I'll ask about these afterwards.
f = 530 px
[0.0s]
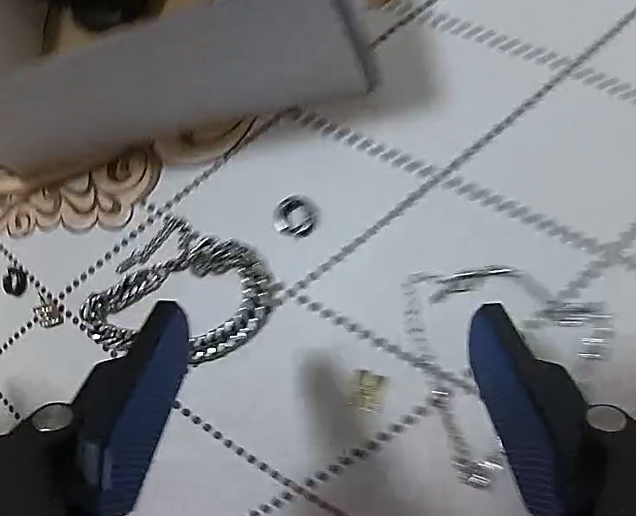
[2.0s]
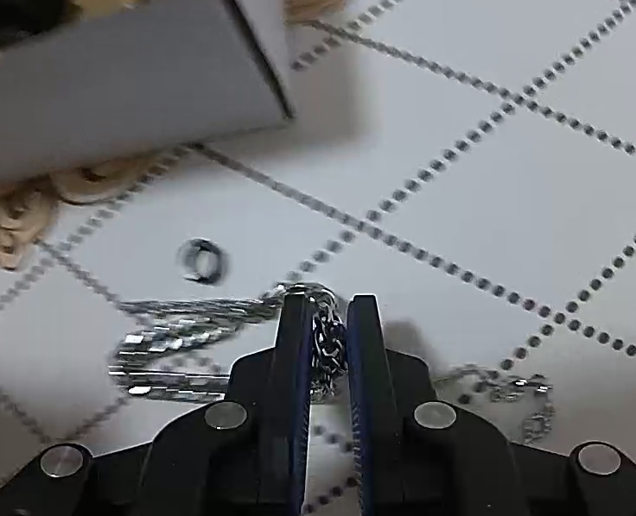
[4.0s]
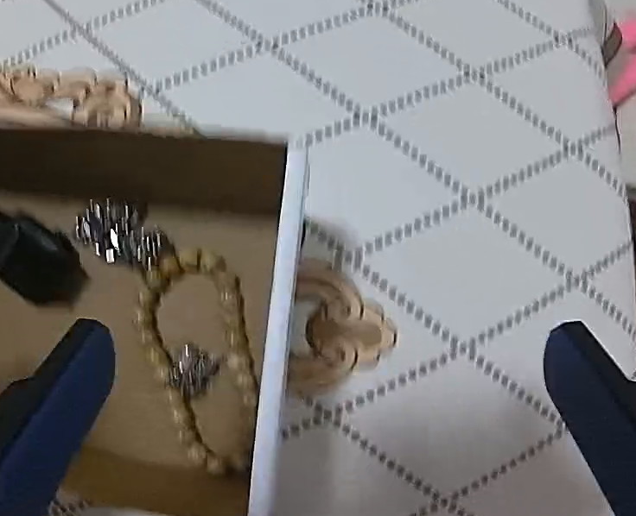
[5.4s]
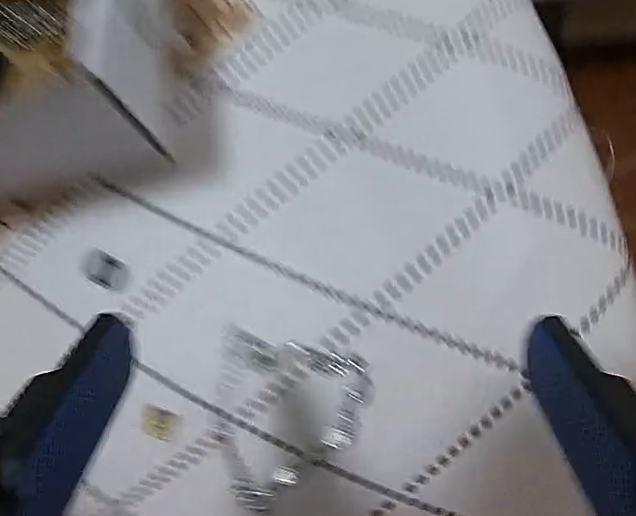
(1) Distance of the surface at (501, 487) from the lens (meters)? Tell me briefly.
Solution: 0.169 m, roughly.
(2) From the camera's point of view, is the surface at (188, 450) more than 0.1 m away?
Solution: Yes
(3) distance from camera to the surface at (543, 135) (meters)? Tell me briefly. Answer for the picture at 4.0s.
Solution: Approximately 0.244 m.
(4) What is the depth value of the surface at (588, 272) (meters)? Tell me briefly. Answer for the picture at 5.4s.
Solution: Looks like 0.179 m.
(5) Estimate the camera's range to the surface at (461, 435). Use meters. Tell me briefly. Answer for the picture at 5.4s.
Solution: Maybe 0.175 m.
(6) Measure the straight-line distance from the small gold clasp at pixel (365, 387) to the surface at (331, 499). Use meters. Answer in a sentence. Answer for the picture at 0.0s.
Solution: It's about 0.040 m.
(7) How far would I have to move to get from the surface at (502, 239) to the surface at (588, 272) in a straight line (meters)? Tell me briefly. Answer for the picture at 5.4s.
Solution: roughly 0.035 m
